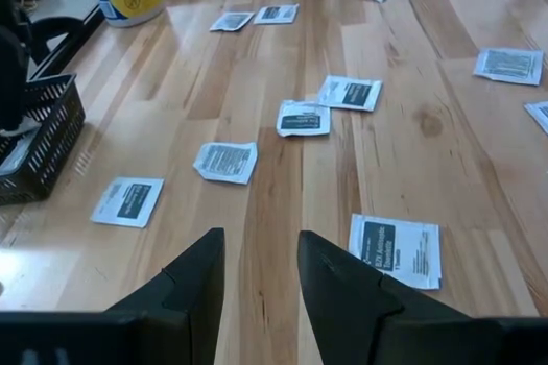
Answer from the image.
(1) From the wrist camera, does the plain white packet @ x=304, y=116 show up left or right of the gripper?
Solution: right
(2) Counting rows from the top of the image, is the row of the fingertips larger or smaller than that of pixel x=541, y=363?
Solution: smaller
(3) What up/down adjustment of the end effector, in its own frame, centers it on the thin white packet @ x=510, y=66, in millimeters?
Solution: up: 58 mm
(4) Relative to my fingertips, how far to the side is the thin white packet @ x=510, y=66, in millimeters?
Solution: right: 259 mm
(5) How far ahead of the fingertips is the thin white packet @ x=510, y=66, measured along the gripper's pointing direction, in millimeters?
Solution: about 256 mm
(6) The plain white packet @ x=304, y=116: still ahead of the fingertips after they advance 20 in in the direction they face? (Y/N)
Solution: N
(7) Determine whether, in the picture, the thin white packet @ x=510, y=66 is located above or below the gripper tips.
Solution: above
